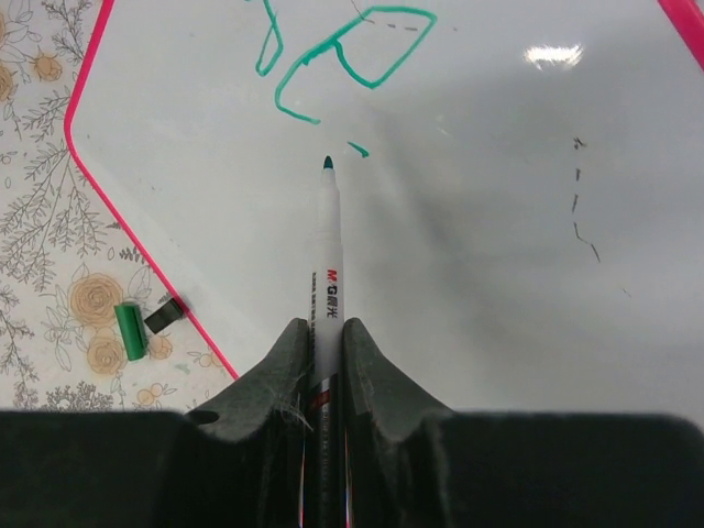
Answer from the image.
Of the two, the spot at (321,124) and the marker at pixel (328,248), the one nearest the camera is the marker at pixel (328,248).
From where the picture was taken, the spot at (108,271) is about 340 mm away.
Relative to the camera, the spot at (160,194) sits at a depth of 278 mm.
The spot at (574,113) sits 149 mm from the camera.
Comparing how far the spot at (305,198) and the spot at (596,176) are from the camera, the farther is the spot at (305,198).
The distance between the camera and the spot at (459,33) comes out to 154 mm.
The marker at pixel (328,248) and the spot at (459,33) sit about 82 mm from each other.
